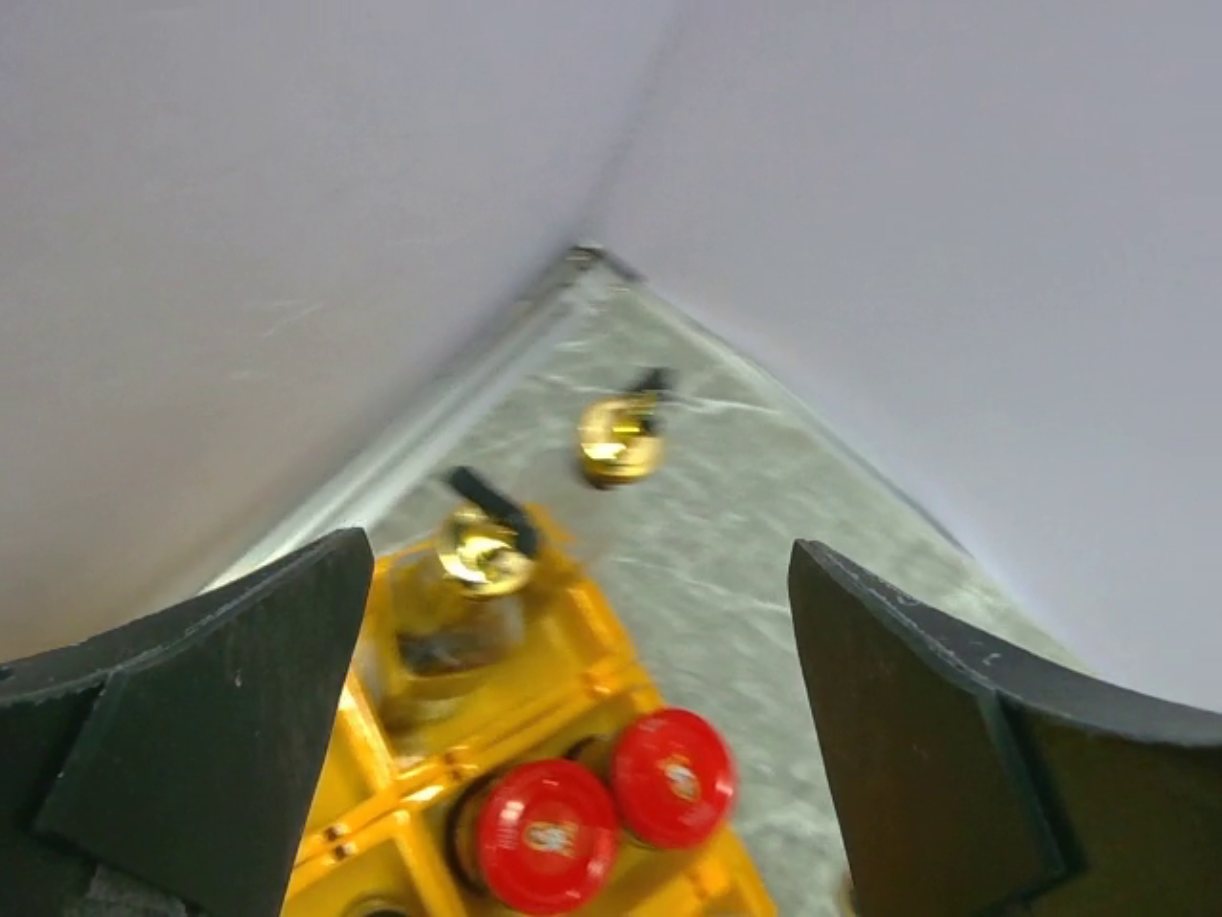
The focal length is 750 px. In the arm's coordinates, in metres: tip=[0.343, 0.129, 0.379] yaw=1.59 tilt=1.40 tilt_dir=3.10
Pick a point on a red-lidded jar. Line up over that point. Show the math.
Red-lidded jar: at (537, 831)
Going straight down, the gripper lands at: (406, 751)
Gap right in the picture ≈ 0.056 m
Gap up in the picture ≈ -0.039 m
Picture right, in the arm's axes = (cos(yaw), sin(yaw)) = (cos(1.59), sin(1.59)) = (-0.019, 1.000)
Picture up, in the arm's axes = (-sin(yaw), cos(yaw)) = (-1.000, -0.019)
Move = gap right × picture right + gap up × picture up = 0.056 × (-0.019, 1.000) + (-0.039) × (-1.000, -0.019) = (0.038, 0.057) m
New position = tip + move = (0.343, 0.129) + (0.038, 0.057) = (0.381, 0.186) m
Distance to move = √(0.038² + 0.057²) = 0.069 m
Lined up before moving (within 0.02 m)? 0.069 ≥ 0.02, so no
